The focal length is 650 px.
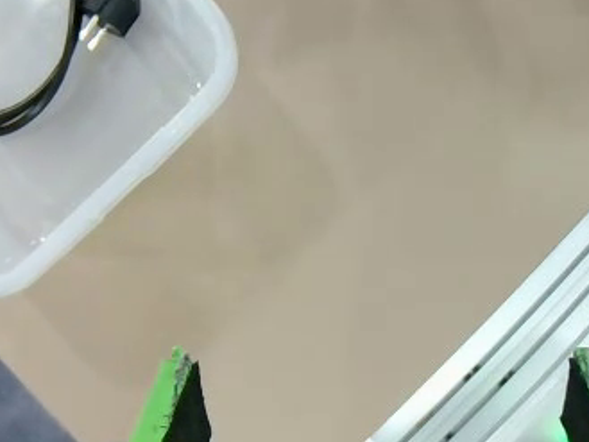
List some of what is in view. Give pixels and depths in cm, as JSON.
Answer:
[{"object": "bin", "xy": [154, 144], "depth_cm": 32.7}]

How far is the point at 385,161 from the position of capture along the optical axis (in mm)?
444

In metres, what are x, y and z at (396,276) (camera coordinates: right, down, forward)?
(0.070, 0.038, 0.443)

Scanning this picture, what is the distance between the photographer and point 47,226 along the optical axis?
42.7 cm

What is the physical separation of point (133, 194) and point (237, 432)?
178 mm

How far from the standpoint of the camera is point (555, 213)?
448 millimetres

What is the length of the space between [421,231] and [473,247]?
0.040m

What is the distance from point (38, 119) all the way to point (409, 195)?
26.4cm

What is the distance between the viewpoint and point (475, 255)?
0.445m

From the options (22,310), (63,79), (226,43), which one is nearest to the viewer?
(226,43)

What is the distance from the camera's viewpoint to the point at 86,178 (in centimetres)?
43.0

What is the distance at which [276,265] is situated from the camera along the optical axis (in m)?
0.440

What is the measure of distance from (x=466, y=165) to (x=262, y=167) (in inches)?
5.63

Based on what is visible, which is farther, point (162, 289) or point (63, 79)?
point (162, 289)

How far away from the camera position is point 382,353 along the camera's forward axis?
0.442 m

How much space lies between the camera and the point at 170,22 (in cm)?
43.5

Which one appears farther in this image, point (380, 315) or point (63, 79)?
point (380, 315)

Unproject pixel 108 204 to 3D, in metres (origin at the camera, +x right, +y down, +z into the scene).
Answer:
(-0.096, -0.008, 0.325)
